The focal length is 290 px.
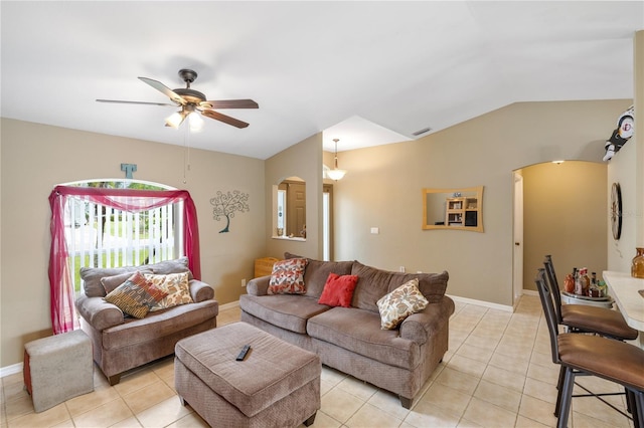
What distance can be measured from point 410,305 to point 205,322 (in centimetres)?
217

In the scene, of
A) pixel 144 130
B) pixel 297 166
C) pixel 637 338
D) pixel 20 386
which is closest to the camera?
pixel 637 338

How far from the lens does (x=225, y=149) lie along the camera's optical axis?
4305mm

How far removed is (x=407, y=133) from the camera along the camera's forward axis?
475cm

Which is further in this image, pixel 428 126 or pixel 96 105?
pixel 428 126

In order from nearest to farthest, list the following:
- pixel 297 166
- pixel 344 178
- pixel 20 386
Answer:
1. pixel 20 386
2. pixel 297 166
3. pixel 344 178

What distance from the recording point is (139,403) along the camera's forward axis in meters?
2.30

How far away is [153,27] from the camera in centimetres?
190

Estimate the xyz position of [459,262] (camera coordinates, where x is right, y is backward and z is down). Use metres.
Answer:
(2.24, -4.74, 0.80)

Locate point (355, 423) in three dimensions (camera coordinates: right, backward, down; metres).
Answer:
(0.24, -2.07, 1.50)

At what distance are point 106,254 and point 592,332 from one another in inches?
190

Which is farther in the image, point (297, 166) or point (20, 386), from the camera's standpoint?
point (297, 166)

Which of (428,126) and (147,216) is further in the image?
(428,126)

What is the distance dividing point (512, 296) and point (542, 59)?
3.16 m

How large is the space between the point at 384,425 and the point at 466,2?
3.11m

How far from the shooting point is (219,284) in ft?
14.5

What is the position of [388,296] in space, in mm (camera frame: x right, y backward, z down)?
(616, -2674, 764)

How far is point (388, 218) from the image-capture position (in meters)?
5.50

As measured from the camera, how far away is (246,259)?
4762mm

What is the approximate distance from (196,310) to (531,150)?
480cm

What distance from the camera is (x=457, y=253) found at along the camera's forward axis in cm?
476

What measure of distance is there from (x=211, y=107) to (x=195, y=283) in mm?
2103

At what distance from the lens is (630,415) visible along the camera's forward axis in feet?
6.79
